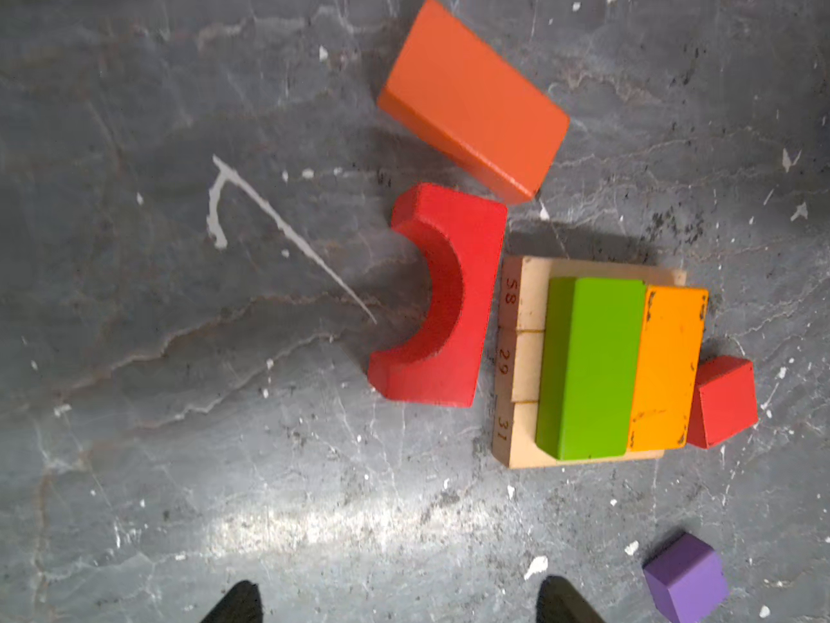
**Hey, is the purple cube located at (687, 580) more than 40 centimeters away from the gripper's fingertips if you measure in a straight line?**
nope

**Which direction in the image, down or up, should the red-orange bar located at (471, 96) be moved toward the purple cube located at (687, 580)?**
down

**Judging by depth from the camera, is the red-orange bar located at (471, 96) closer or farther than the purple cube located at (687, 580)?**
closer

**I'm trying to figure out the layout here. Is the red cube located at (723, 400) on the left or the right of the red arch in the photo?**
right

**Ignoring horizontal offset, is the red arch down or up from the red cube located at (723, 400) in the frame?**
up

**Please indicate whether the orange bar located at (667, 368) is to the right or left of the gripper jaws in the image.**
right

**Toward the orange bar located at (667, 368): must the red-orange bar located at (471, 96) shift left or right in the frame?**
right

